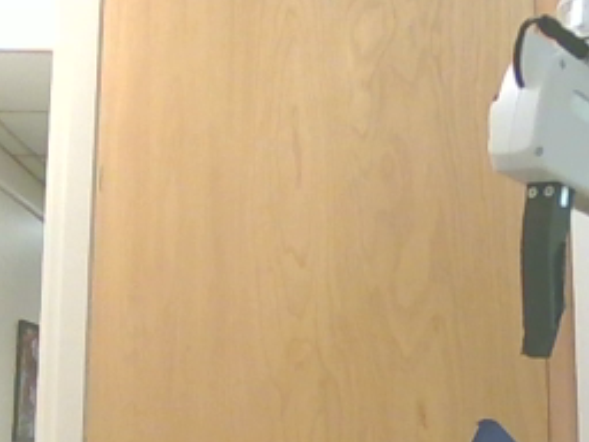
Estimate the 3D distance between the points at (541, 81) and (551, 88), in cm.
0.8
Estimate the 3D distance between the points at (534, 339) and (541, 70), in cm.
15.6
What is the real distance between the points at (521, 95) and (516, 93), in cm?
0.4
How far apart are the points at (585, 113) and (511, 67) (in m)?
0.059
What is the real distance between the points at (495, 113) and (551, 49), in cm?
4.7
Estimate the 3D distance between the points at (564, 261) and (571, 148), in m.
0.066
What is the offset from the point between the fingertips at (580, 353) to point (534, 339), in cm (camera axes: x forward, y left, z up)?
-3.2, 3.4, 0.8
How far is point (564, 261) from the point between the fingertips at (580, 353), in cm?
6.8
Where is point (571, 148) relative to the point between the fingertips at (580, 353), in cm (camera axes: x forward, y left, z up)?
-4.7, 1.5, 12.1
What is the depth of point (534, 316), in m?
0.545
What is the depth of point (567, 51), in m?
0.525
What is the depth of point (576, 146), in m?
0.534
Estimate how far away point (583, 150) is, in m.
0.539
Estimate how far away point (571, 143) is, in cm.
53.0
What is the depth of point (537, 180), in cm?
53.9
